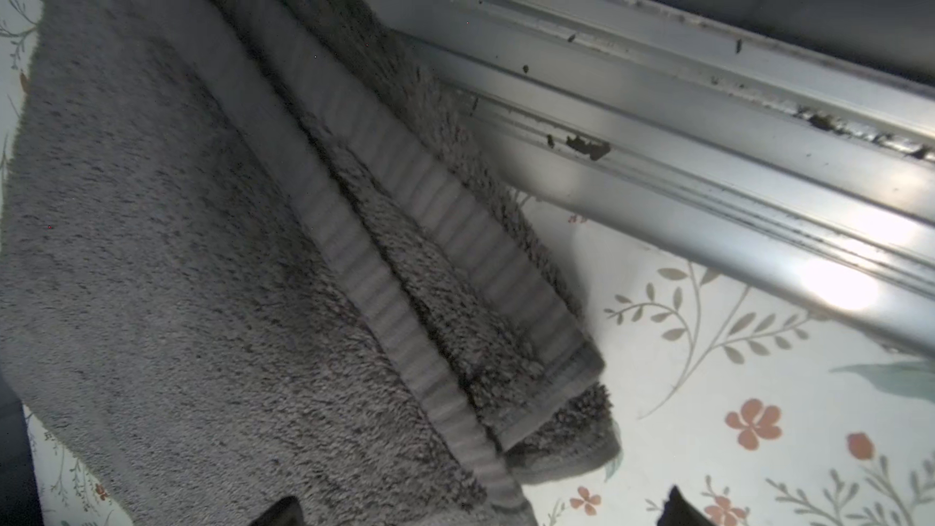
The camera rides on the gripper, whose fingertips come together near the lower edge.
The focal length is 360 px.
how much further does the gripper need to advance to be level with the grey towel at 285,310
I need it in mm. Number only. 49
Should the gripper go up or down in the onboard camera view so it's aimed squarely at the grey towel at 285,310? up
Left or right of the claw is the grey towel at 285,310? left
